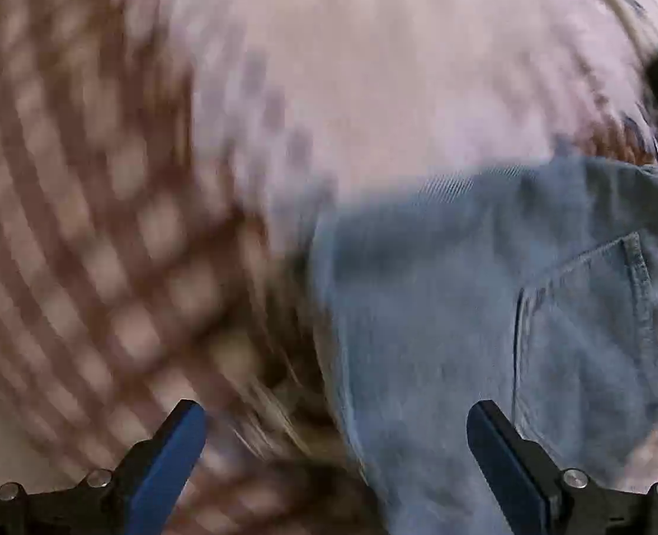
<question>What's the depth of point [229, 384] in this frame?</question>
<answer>14.6 centimetres</answer>
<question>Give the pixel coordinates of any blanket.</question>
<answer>[362, 49]</answer>
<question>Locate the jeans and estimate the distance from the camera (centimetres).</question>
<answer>[480, 285], 16.5 centimetres</answer>
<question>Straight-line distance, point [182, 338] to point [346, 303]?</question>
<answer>7.1 centimetres</answer>
